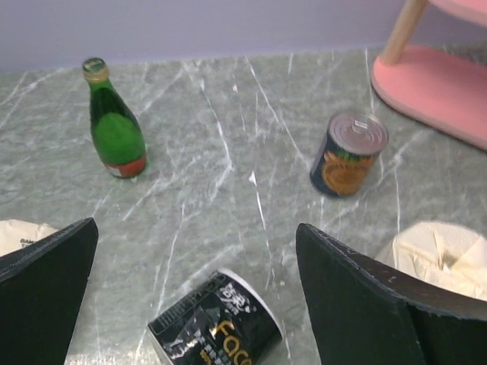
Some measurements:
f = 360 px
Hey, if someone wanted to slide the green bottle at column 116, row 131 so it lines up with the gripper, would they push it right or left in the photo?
right
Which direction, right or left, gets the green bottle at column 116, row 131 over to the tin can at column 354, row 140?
right
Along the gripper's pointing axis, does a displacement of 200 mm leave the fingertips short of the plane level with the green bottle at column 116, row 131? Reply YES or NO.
YES
